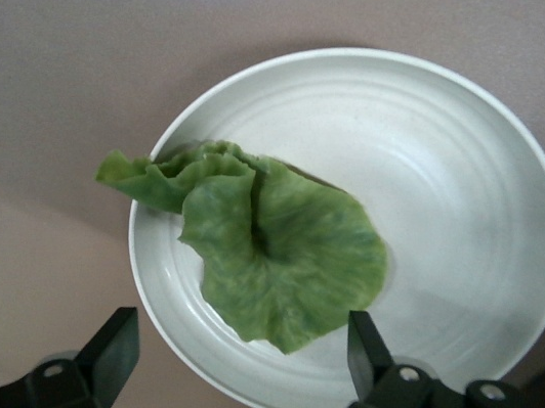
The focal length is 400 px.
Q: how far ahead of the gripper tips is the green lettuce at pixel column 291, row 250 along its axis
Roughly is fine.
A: 4 centimeters
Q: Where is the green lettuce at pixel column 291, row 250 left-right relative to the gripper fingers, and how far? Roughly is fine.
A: 2 centimeters to the right
